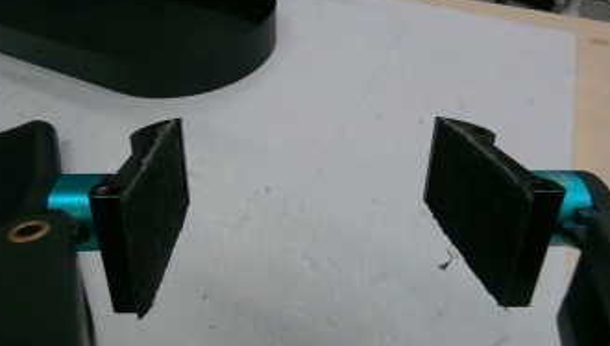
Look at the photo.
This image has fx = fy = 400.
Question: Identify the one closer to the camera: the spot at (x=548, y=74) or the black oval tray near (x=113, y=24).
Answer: I'd say the spot at (x=548, y=74).

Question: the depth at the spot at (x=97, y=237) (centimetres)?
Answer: Estimated at 7.5 cm.

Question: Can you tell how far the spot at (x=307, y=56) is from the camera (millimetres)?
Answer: Looks like 304 mm.

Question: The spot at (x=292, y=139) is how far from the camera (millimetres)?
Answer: 239 mm.

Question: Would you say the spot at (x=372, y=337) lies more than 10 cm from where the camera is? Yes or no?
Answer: yes

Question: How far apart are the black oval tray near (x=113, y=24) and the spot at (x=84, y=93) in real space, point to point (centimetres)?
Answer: The distance is about 10.0 cm.

